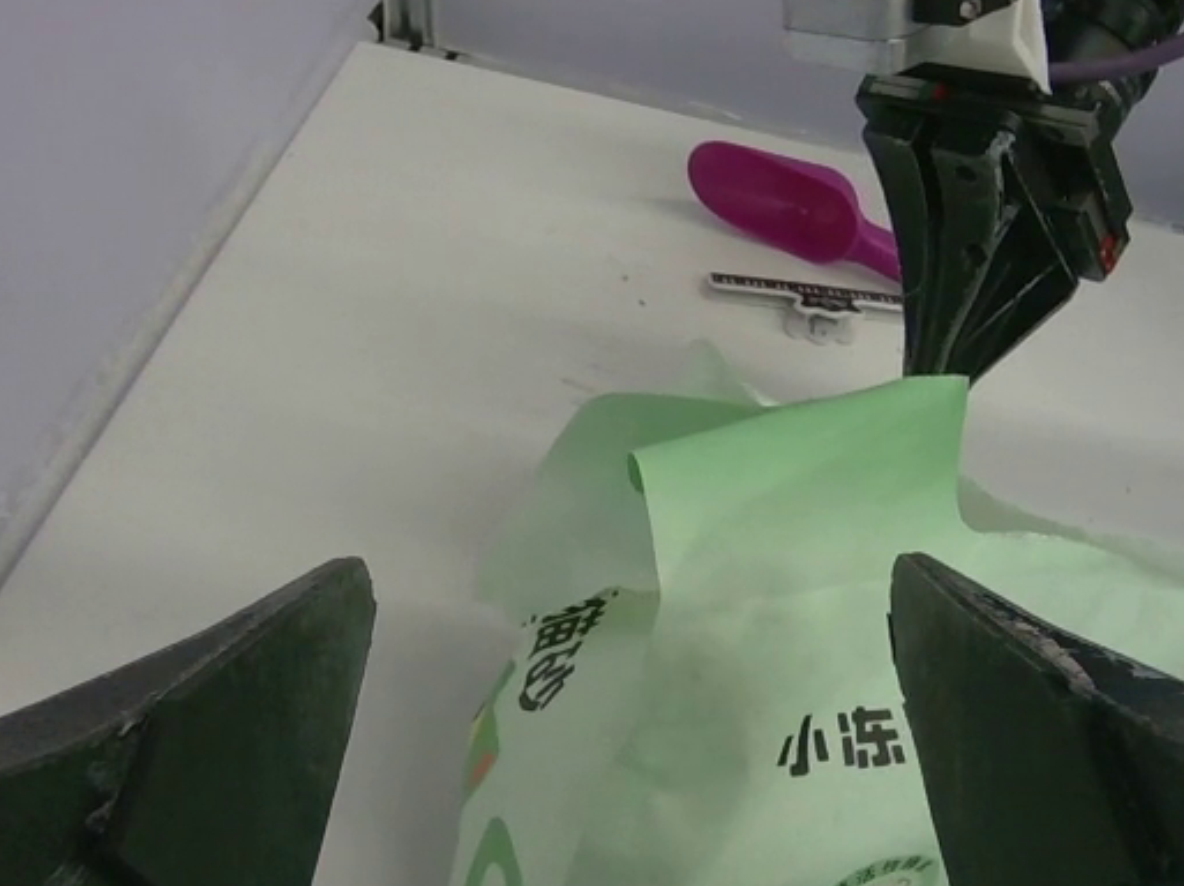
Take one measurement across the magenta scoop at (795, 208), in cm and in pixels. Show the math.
Physical size ≈ 6.1 cm
Opposite edges: (785, 251), (808, 161)
Apparent size = sqrt((808 - 785)^2 + (251 - 161)^2) = 93 px
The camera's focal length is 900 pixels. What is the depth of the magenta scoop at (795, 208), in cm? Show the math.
Distance = focal length * physical size / apparent size = 900 * 6.1 / 93 = 59.0 cm
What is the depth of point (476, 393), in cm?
51.6
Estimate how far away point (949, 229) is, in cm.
30.5
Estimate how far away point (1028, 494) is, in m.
0.529
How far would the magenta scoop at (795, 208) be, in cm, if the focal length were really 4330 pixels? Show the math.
Distance = focal length * physical size / apparent size = 4330 * 6.1 / 93 = 284.0 cm
